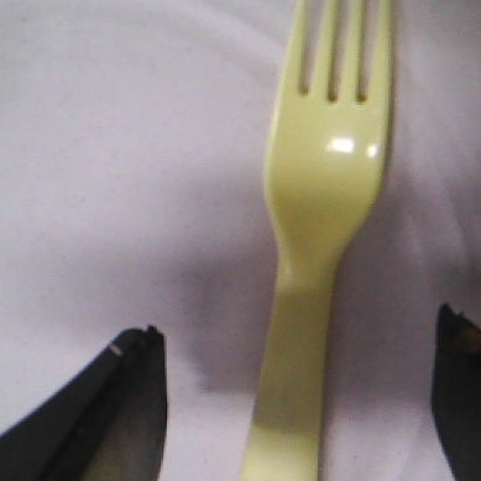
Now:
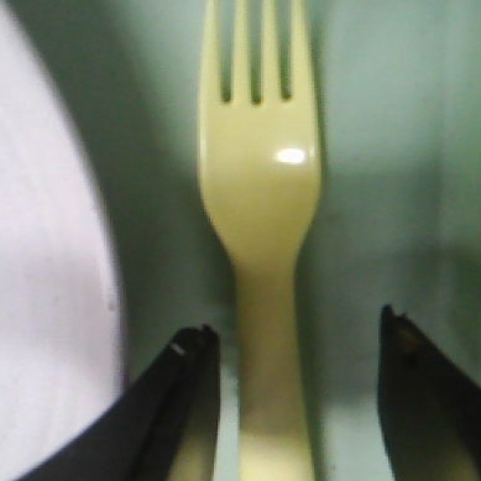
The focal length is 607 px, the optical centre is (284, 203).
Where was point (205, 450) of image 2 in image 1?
on the gripper
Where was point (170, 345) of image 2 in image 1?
on the gripper
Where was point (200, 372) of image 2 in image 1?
on the gripper
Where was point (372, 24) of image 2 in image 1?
out of view
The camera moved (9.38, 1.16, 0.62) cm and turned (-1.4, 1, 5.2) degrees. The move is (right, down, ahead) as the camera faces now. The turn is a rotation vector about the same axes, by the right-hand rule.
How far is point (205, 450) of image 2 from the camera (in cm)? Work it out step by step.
Match in image 1: it moves with the camera, so can't triangulate
Estimated depth ≈ 10.3 cm
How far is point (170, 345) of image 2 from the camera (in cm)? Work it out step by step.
Match in image 1: it moves with the camera, so can't triangulate
Estimated depth ≈ 10.4 cm
